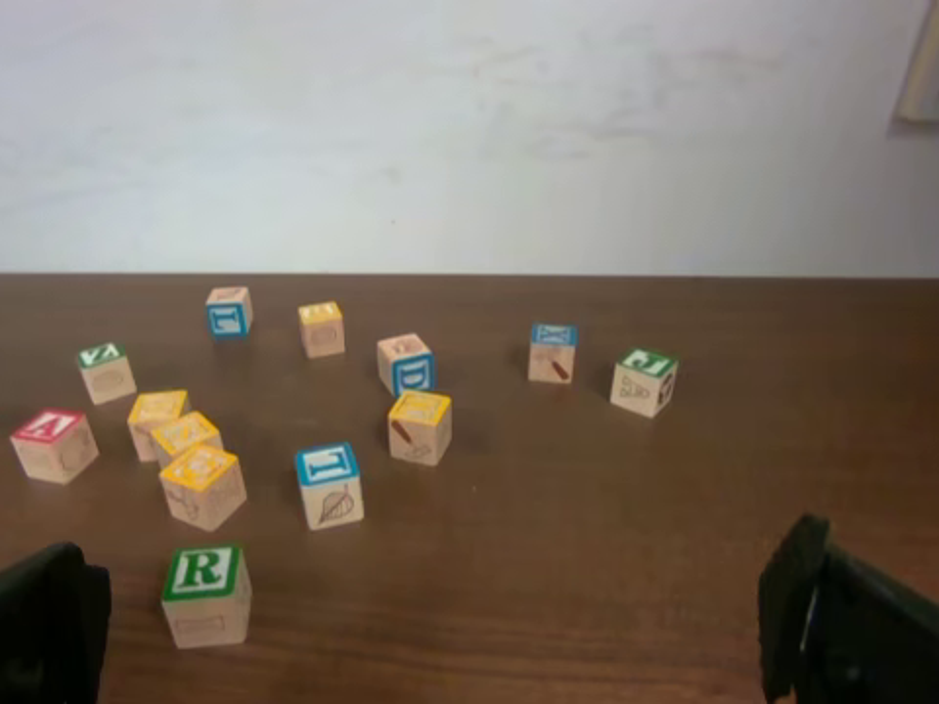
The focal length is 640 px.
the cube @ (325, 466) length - 42mm
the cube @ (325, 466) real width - 29mm
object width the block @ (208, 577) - 38mm
